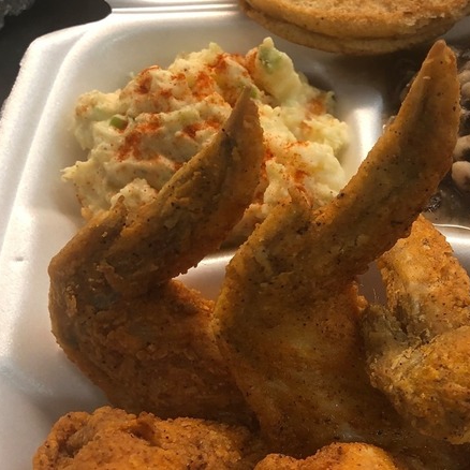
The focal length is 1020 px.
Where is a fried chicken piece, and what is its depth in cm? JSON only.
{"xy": [320, 287], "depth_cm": 26.7}
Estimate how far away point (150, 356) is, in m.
0.298
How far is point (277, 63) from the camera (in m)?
0.385
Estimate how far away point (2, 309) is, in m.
0.322
